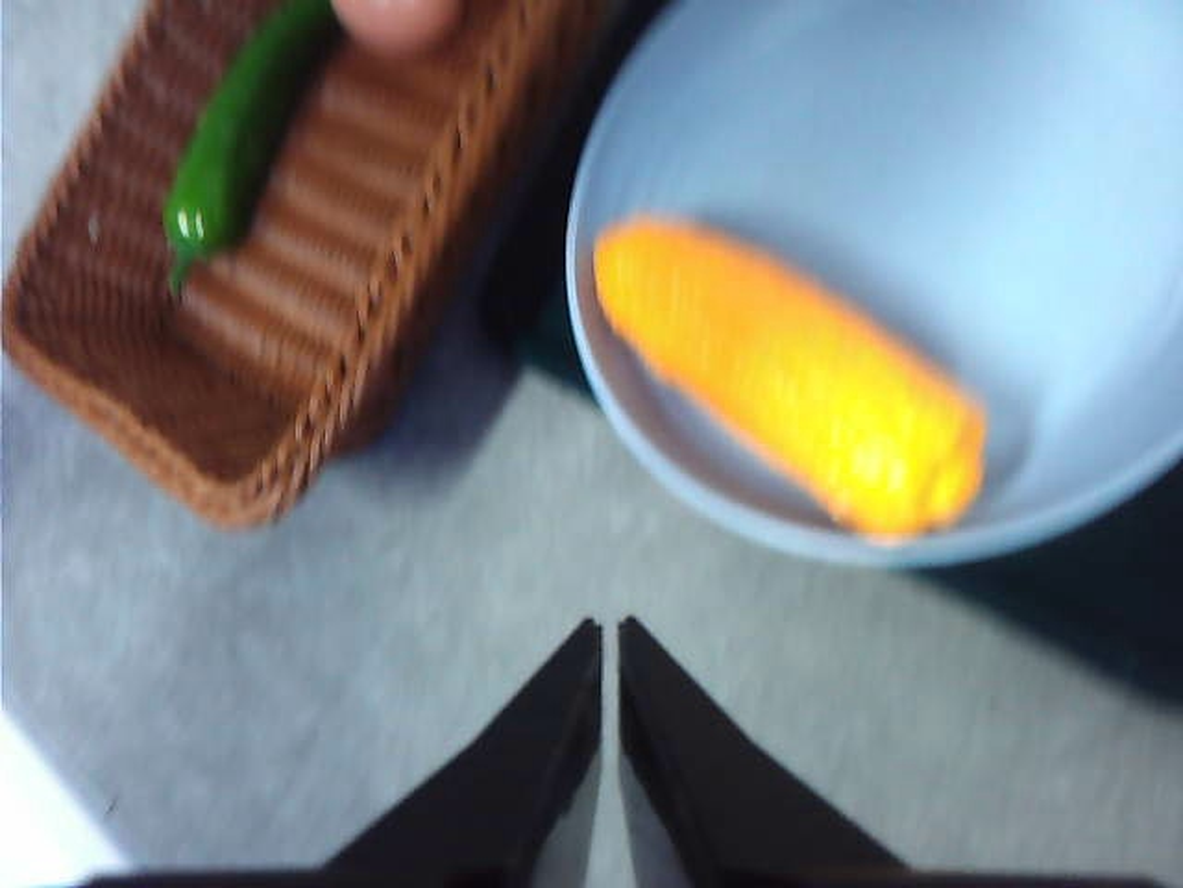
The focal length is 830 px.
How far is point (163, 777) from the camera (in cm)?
33.5
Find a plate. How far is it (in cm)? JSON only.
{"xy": [1036, 167], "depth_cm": 24.9}
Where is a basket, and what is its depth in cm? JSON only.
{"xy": [370, 352], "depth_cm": 26.5}
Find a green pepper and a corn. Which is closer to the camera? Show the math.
Green pepper: pixel (235, 143), depth ≈ 34.5 cm
Corn: pixel (793, 374), depth ≈ 22.0 cm
Compare the depths: 22.0 < 34.5
Answer: corn
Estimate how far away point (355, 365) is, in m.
0.26
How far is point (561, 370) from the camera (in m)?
0.30
